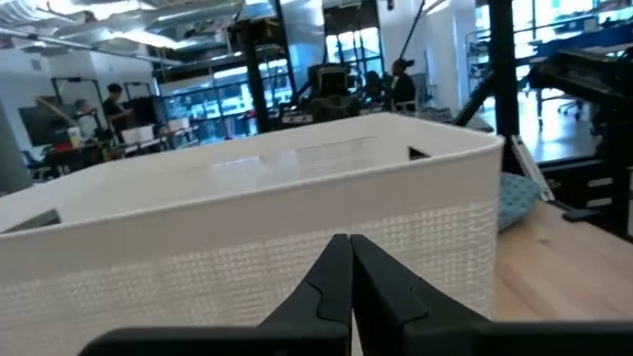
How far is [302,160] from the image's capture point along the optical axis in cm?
44.9

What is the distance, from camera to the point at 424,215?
0.178m

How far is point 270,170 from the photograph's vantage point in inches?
17.70

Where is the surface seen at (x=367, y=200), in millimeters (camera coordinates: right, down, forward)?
(25, 11, 173)

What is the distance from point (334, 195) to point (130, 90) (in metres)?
5.622

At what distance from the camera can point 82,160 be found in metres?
3.805

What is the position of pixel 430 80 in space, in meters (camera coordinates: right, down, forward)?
(1.575, -1.347, 4.972)

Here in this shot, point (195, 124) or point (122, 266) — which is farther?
point (195, 124)

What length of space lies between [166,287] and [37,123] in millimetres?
4789

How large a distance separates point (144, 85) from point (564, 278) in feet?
18.309

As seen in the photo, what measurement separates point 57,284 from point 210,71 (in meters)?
5.377

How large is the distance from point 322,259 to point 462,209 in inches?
4.59

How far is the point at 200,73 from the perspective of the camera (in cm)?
513.4

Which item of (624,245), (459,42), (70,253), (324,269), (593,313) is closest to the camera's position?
(324,269)

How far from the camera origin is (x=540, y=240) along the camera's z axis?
1.686 ft

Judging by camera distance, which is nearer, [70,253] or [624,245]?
[70,253]

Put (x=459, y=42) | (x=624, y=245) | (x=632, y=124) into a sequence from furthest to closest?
(x=459, y=42) → (x=632, y=124) → (x=624, y=245)

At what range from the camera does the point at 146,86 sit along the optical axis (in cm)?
505.6

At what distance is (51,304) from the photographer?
0.586 ft

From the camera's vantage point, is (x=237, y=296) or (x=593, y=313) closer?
(x=237, y=296)

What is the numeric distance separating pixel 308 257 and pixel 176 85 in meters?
5.487

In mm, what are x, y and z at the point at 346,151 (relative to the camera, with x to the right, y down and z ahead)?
(37, -33, 448)

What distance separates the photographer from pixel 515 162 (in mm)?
716
